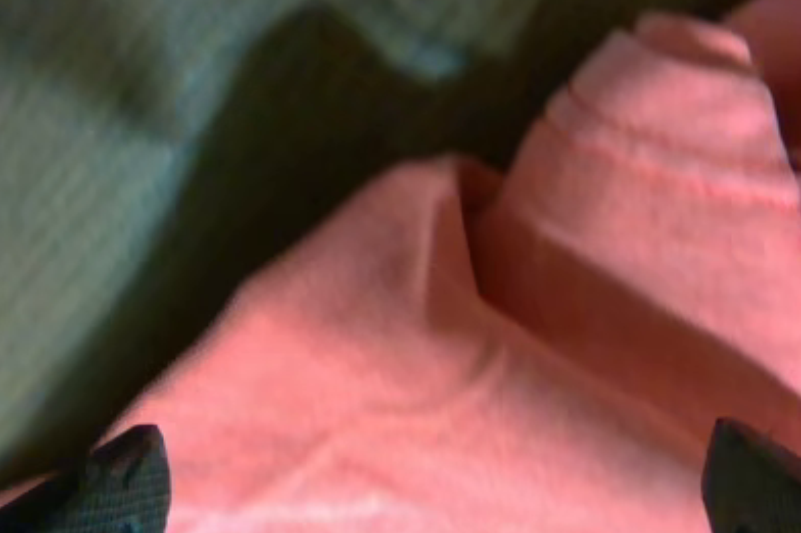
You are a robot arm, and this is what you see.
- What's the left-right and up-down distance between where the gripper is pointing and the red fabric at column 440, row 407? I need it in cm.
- right: 0.2 centimetres / up: 0.3 centimetres
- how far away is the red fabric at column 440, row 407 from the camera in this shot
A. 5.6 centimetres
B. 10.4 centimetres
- B
